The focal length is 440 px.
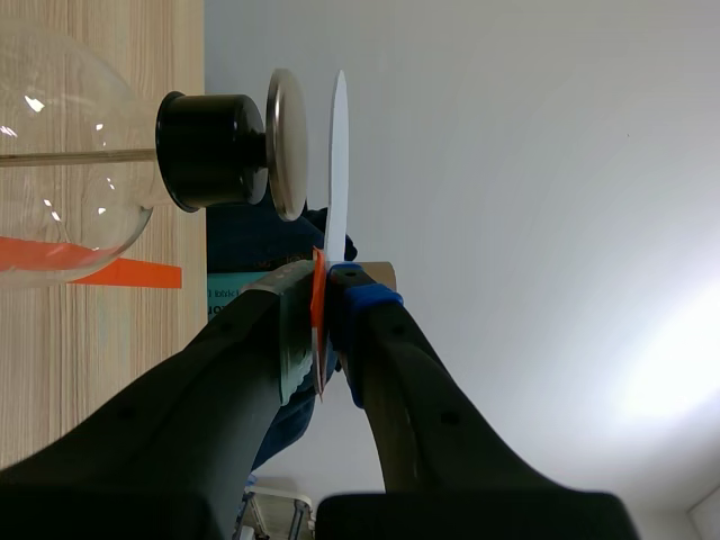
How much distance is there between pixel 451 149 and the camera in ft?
3.11

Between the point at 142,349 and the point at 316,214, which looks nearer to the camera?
the point at 142,349

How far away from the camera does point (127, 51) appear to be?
1.070 ft

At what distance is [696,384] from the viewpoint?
147.4 cm

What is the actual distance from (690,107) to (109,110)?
1068mm

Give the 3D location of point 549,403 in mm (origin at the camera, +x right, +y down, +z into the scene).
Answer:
(651, 485, 1560)

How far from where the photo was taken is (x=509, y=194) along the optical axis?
1.01m

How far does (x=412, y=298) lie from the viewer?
1.21 m

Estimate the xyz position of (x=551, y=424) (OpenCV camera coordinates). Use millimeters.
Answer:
(703, 599, 1664)

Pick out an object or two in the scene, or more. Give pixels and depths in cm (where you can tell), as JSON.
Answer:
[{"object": "metal cap", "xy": [287, 144], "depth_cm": 13.5}, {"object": "white disc", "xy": [339, 158]}]

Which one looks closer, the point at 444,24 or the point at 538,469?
the point at 444,24

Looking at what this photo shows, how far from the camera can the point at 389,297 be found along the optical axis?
0.10 metres

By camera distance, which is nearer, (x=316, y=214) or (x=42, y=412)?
(x=42, y=412)

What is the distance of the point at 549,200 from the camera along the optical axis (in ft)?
3.37

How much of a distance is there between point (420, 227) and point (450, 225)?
73mm

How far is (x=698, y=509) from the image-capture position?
2143mm

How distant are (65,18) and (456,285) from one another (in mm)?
1032

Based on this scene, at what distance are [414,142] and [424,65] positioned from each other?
0.500ft
